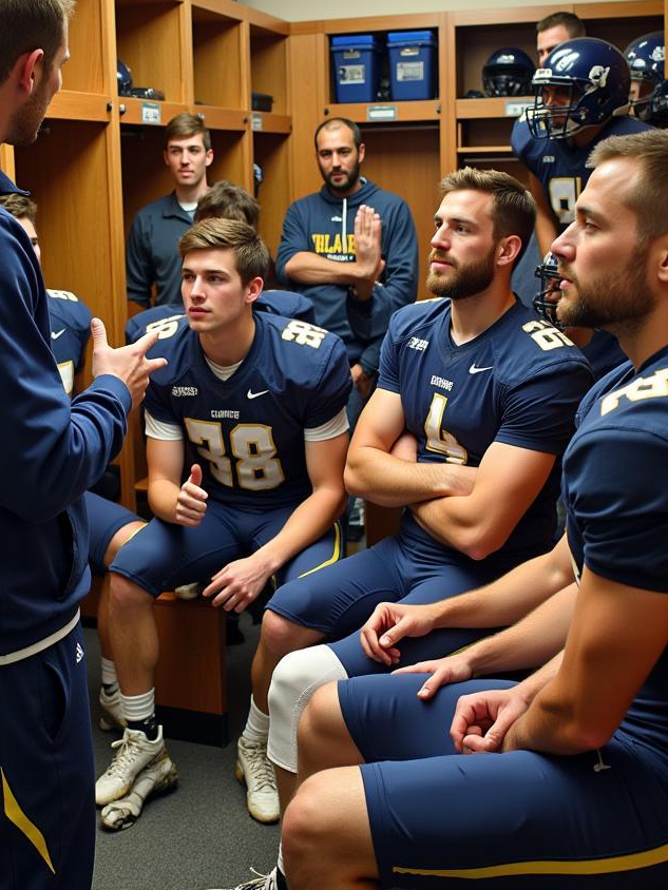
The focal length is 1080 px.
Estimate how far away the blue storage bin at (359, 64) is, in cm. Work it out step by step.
Edges: (355, 34), (355, 103)
Actual span ≈ 35.1 cm
Span in pixels = 103 - 34 = 69 px
Distance from the camera = focal length * actual span / span in pixels = 1080 * 35.1 / 69 = 549.4 cm
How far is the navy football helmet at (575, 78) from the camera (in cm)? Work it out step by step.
Edges: (532, 88), (630, 88)
Actual span ≈ 28.0 cm
Span in pixels = 630 - 532 = 98 px
Distance from the camera = focal length * actual span / span in pixels = 1080 * 28.0 / 98 = 308.6 cm
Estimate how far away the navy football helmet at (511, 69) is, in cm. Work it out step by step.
Edges: (481, 72), (534, 72)
Actual span ≈ 25.5 cm
Span in pixels = 534 - 481 = 53 px
Distance from the camera = focal length * actual span / span in pixels = 1080 * 25.5 / 53 = 519.6 cm
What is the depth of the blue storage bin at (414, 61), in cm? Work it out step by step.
Edges: (411, 30), (411, 101)
Actual span ≈ 35.7 cm
Span in pixels = 101 - 30 = 71 px
Distance from the camera = focal length * actual span / span in pixels = 1080 * 35.7 / 71 = 543.0 cm
